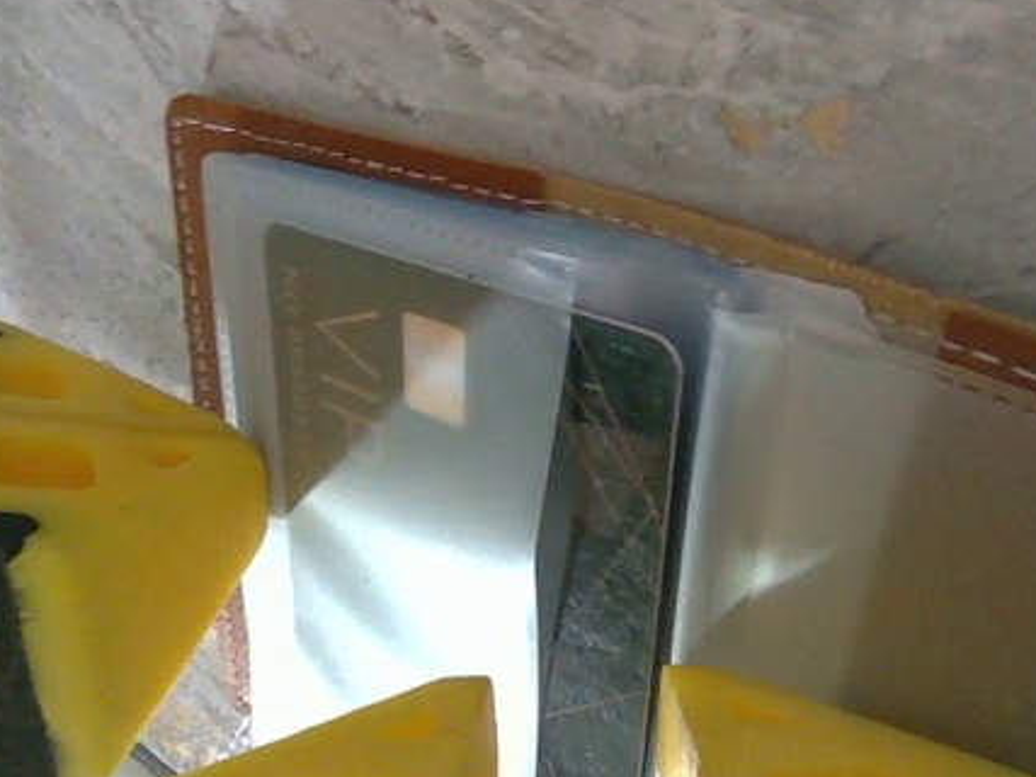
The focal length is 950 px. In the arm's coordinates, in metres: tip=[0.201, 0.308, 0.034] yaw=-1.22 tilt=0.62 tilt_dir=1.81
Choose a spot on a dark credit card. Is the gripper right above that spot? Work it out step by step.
Dark credit card: at (610, 574)
Where the gripper would land: (595, 698)
Offset right in the image ≈ 0.001 m
Offset up in the image ≈ 0.015 m
Image right, in the arm's axes = (cos(yaw), sin(yaw)) = (cos(-1.22), sin(-1.22)) = (0.344, -0.939)
Image up, in the arm's axes = (-sin(yaw), cos(yaw)) = (0.939, 0.344)
Move = offset right × image right + offset up × image up = 0.001 × (0.344, -0.939) + 0.015 × (0.939, 0.344) = (0.014, 0.004) m
Goal = tip + move = (0.201, 0.308) + (0.014, 0.004) = (0.215, 0.312) m
Distance to move = √(0.014² + 0.004²) = 0.015 m
Lined up (within 0.02 m)? 0.015 < 0.02, so yes
